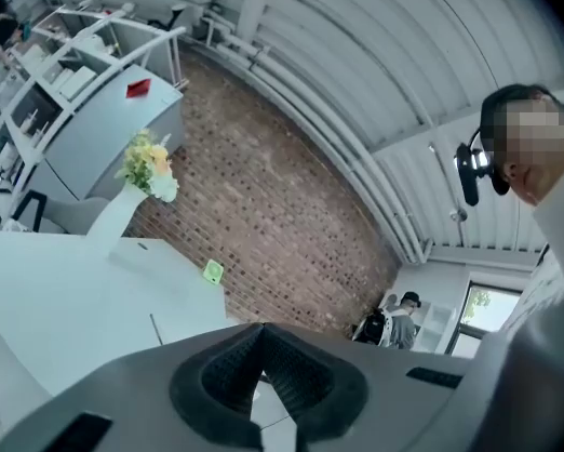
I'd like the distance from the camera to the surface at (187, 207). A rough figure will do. 1.30 meters.
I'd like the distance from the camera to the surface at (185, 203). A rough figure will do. 1.29 meters.
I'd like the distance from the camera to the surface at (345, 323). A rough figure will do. 2.03 meters.
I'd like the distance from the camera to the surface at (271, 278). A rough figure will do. 1.60 meters.
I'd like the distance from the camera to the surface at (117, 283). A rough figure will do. 0.29 meters.
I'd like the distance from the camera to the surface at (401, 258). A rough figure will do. 2.64 meters.
